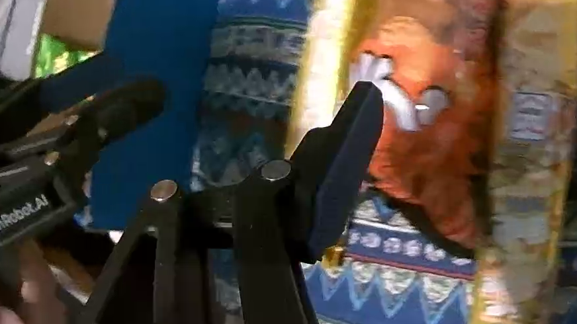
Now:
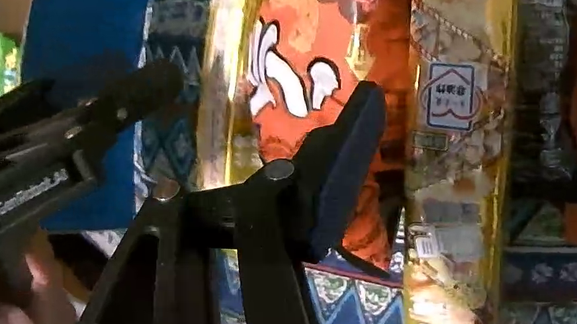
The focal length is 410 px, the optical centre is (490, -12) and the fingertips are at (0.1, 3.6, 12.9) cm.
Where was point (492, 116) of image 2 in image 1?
[561, 131]
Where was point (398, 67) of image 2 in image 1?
[486, 94]
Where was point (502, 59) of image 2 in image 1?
[570, 89]
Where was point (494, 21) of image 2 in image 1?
[565, 62]
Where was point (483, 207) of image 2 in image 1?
[550, 200]
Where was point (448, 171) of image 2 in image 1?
[525, 172]
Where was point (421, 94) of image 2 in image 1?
[506, 114]
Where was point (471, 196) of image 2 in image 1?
[541, 191]
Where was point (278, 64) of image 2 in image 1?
[392, 89]
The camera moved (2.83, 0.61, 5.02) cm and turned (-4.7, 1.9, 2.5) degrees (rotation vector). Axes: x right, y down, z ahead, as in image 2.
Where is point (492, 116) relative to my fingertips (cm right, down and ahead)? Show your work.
In image 1: (561, 131)
Lens distortion: too large to triangulate
Depth by eye ≈ 13.4 cm
Right of the camera = (x - centre x) * depth / focal length = (492 - 490) * 13.4 / 410 = 0.1 cm
Down from the camera = (y - centre y) * depth / focal length = (116 - (-12)) * 13.4 / 410 = 4.2 cm
From the fingertips = (right, down, depth) - fingertips = (0.1, 4.2, 13.4) - (0.1, 3.6, 12.9) = (0.0, 0.6, 0.5) cm
Would closing now pinch that exact spot? yes
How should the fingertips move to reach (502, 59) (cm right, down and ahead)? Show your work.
In image 1: (570, 89)
Lens distortion: too large to triangulate
Depth by eye ≈ 13.7 cm
Right of the camera = (x - centre x) * depth / focal length = (502 - 490) * 13.7 / 410 = 0.4 cm
Down from the camera = (y - centre y) * depth / focal length = (59 - (-12)) * 13.7 / 410 = 2.4 cm
From the fingertips = (right, down, depth) - fingertips = (0.4, 2.4, 13.7) - (0.1, 3.6, 12.9) = (0.3, -1.2, 0.8) cm
Would closing now pinch that exact spot? maybe
